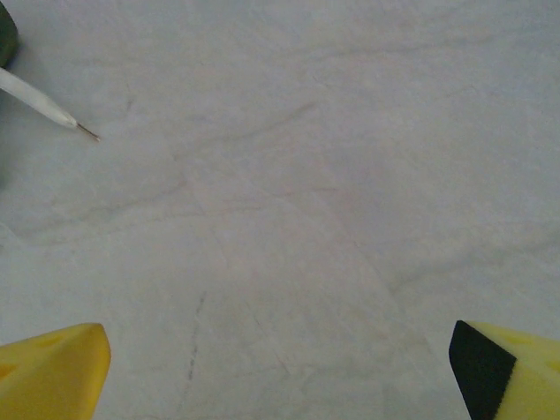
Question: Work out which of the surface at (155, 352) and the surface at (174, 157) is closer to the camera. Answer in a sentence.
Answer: In the depth comparison of the surface at (155, 352) and the surface at (174, 157), the closer one is the surface at (155, 352).

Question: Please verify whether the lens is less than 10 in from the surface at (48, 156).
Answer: Yes

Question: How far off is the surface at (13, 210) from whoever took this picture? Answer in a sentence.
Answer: The range from the camera to the surface at (13, 210) is 7 in.

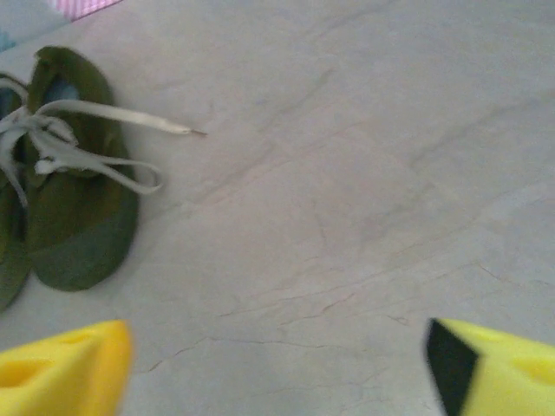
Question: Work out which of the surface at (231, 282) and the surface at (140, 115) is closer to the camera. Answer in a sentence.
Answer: In the depth comparison of the surface at (231, 282) and the surface at (140, 115), the closer one is the surface at (231, 282).

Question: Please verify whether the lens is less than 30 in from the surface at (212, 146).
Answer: Yes

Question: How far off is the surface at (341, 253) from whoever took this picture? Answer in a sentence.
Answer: The range from the camera to the surface at (341, 253) is 10 in.

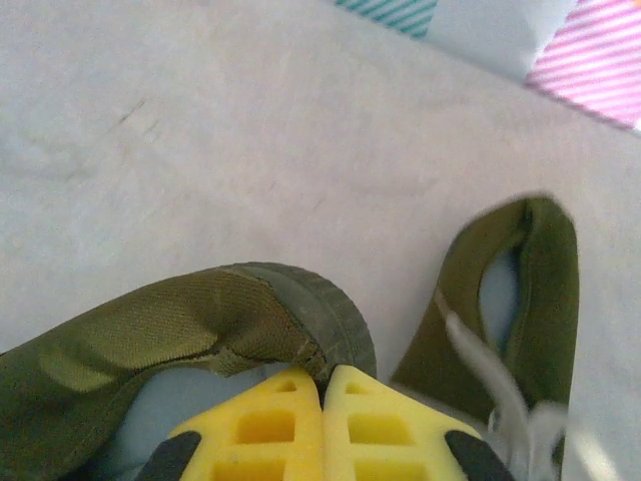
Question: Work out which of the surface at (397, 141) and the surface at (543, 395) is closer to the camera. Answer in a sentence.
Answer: In the depth comparison of the surface at (397, 141) and the surface at (543, 395), the closer one is the surface at (543, 395).

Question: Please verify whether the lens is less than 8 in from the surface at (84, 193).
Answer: No

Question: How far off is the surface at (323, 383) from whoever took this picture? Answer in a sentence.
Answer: The range from the camera to the surface at (323, 383) is 3 in.

